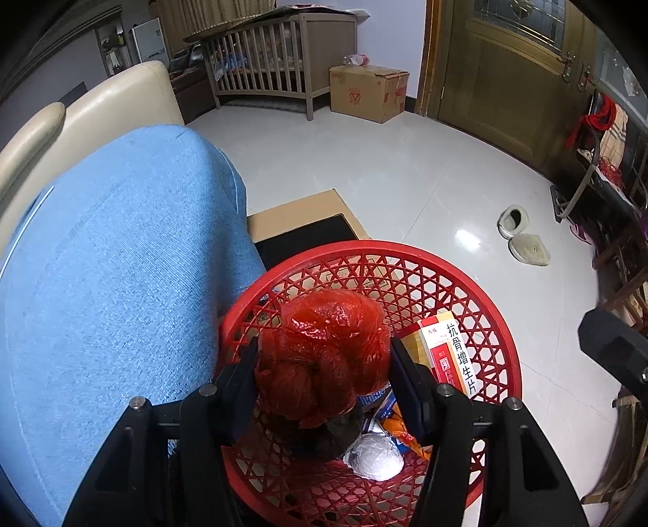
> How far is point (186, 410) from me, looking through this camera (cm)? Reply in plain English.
Relative to the camera, point (186, 410) sits at a depth of 6.3 cm.
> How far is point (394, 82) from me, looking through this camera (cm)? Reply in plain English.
Relative to the camera, point (394, 82) sits at a depth of 126.6 cm.
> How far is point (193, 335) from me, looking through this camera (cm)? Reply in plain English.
Relative to the camera, point (193, 335) sits at a depth of 13.9 cm.
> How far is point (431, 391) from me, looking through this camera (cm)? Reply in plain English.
Relative to the camera, point (431, 391) sits at a depth of 7.7 cm.
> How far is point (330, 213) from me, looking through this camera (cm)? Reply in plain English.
Relative to the camera, point (330, 213) sits at a depth of 39.4 cm.
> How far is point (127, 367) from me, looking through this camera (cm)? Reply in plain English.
Relative to the camera, point (127, 367) sits at a depth of 11.0 cm.
